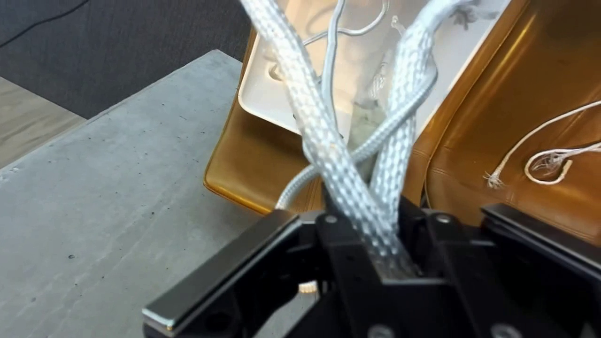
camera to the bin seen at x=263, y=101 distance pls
Relative to the camera, the bin seen at x=263, y=101 sits at a depth of 600 mm.
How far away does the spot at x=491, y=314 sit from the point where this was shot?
The spot at x=491, y=314 sits 76 mm from the camera.
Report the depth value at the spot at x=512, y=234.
From the lens, the spot at x=512, y=234 is about 121 mm away.
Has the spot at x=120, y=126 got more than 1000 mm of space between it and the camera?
Nope.
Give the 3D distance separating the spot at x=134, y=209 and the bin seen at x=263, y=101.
In the real scene, the spot at x=134, y=209 and the bin seen at x=263, y=101 are separated by 301 mm, point to point.
